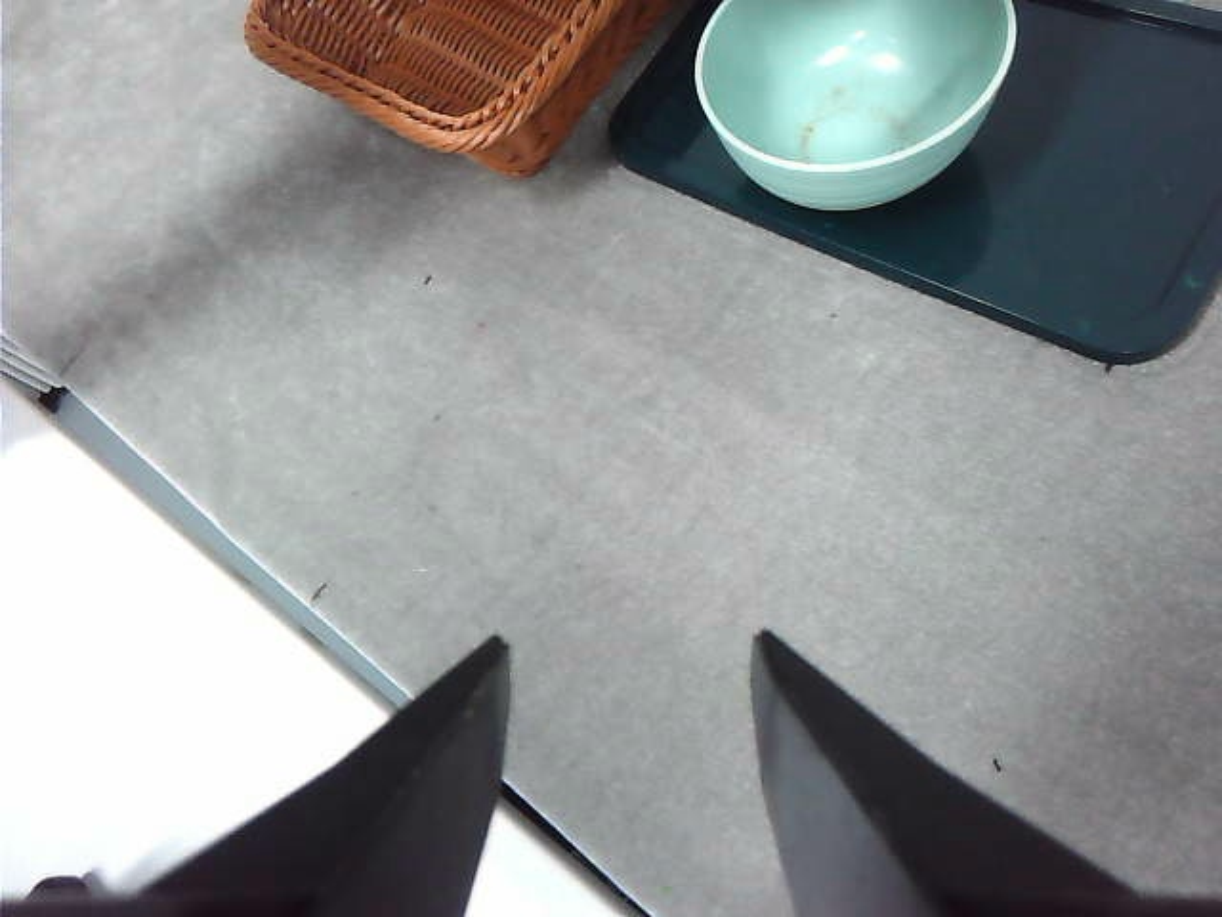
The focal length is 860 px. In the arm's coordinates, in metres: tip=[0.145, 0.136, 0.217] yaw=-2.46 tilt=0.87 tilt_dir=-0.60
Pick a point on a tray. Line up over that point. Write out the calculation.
Tray: pixel (1072, 228)
Where the gripper would land: (806, 788)
Offset right in the image ≈ 0.121 m
Offset up in the image ≈ 0.205 m
Image right, in the arm's axes = (cos(yaw), sin(yaw)) = (cos(-2.46), sin(-2.46)) = (-0.777, -0.630)
Image up, in the arm's axes = (-sin(yaw), cos(yaw)) = (0.630, -0.777)
Move = offset right * image right + offset up * image up = 0.121 * (-0.777, -0.630) + 0.205 * (0.630, -0.777) = (0.035, -0.236) m
Goal = tip + move = (0.145, 0.136) + (0.035, -0.236) = (0.180, -0.100) m
Distance to move = sqrt(0.035^2 + (-0.236)^2) = 0.239 m
Lined up already (within 0.02 m)? 0.239 >= 0.02, so no
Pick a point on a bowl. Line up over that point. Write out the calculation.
Bowl: pixel (842, 104)
Where the gripper would land: (806, 788)
Offset right in the image ≈ 0.041 m
Offset up in the image ≈ 0.284 m
Image right, in the arm's axes = (cos(yaw), sin(yaw)) = (cos(-2.46), sin(-2.46)) = (-0.777, -0.630)
Image up, in the arm's axes = (-sin(yaw), cos(yaw)) = (0.630, -0.777)
Move = offset right * image right + offset up * image up = 0.041 * (-0.777, -0.630) + 0.284 * (0.630, -0.777) = (0.147, -0.246) m
Goal = tip + move = (0.145, 0.136) + (0.147, -0.246) = (0.292, -0.110) m
Distance to move = sqrt(0.147^2 + (-0.246)^2) = 0.287 m
Lined up already (within 0.02 m)? 0.287 >= 0.02, so no
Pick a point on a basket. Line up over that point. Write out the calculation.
Basket: pixel (524, 90)
Where the gripper would land: (806, 788)
Offset right in the image ≈ -0.088 m
Offset up in the image ≈ 0.275 m
Image right, in the arm's axes = (cos(yaw), sin(yaw)) = (cos(-2.46), sin(-2.46)) = (-0.777, -0.630)
Image up, in the arm's axes = (-sin(yaw), cos(yaw)) = (0.630, -0.777)
Move = offset right * image right + offset up * image up = -0.088 * (-0.777, -0.630) + 0.275 * (0.630, -0.777) = (0.242, -0.158) m
Goal = tip + move = (0.145, 0.136) + (0.242, -0.158) = (0.387, -0.022) m
Distance to move = sqrt(0.242^2 + (-0.158)^2) = 0.289 m
Lined up already (within 0.02 m)? 0.289 >= 0.02, so no
